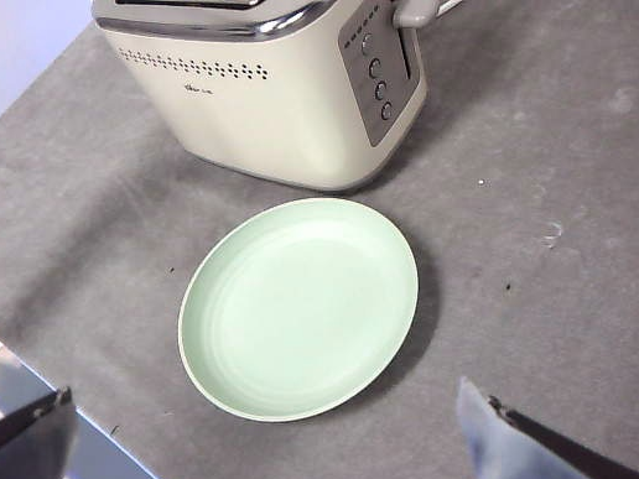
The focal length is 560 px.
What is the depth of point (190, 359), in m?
0.452
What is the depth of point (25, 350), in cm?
55.8
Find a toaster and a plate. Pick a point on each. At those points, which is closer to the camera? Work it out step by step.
Toaster: pixel (290, 92), depth ≈ 40.1 cm
Plate: pixel (297, 306), depth ≈ 46.0 cm
Depths: 40.1 < 46.0
Closer to the camera: toaster
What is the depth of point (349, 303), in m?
0.440
